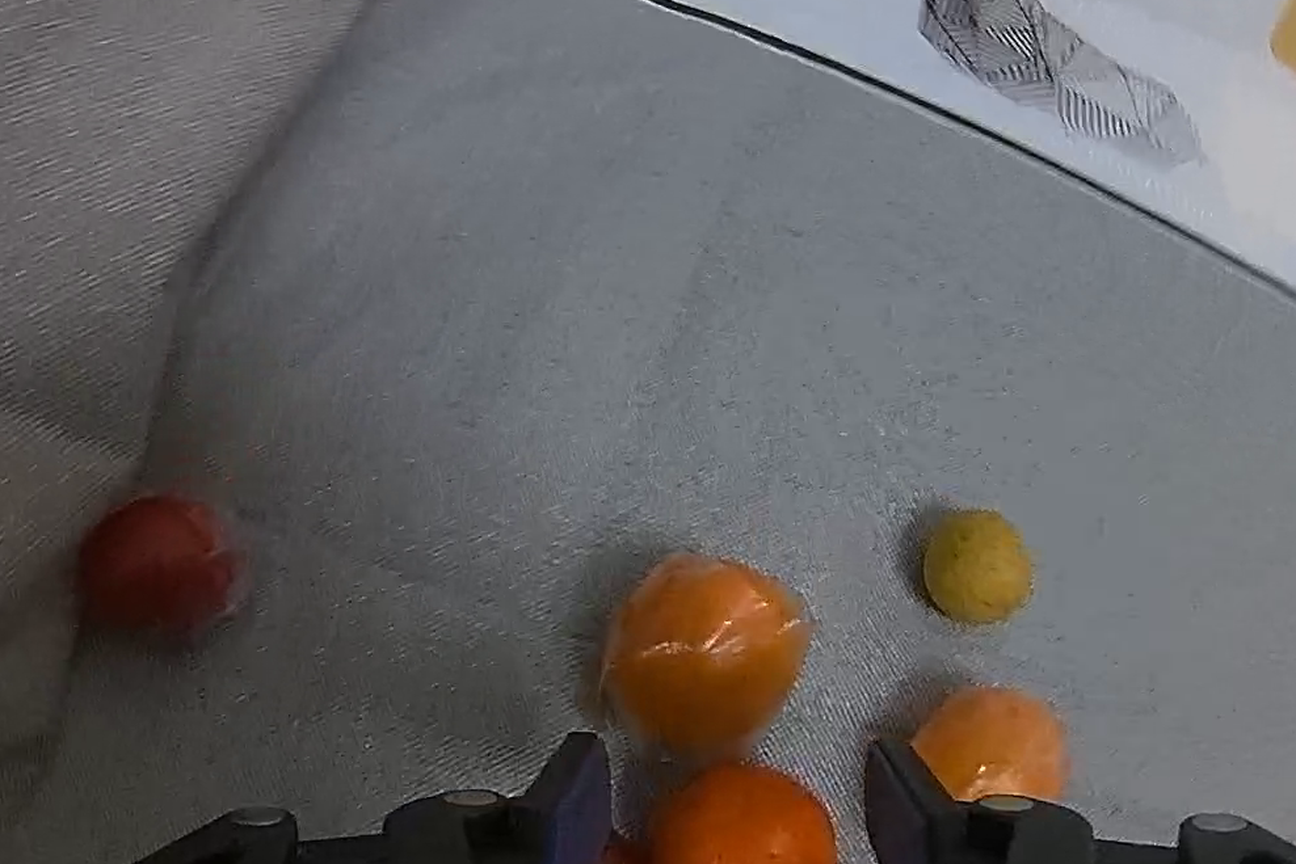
Input: If y counts upward from the bottom of the image, does min(y of the small round yellow-brown fruit at <979, 570>, y of the orange fruit at <739, 848>) equal the y of the small round yellow-brown fruit at <979, 570>?
Output: no
Input: Would turning the camera left reduce the error in centring the small round yellow-brown fruit at <979, 570>?
Output: no
Input: Reading the photo right to left like a line of Arabic text, do you come to the small round yellow-brown fruit at <979, 570> before or after the photo's centre?
Output: before
Input: Dragging the red fruit at <163, 564> to the right in the image: toward the centre or away from the centre?
Output: toward the centre
Input: Splitting the image down the middle and listing items per half, on which half's list, left or right, does the red fruit at <163, 564> appear?
Output: left
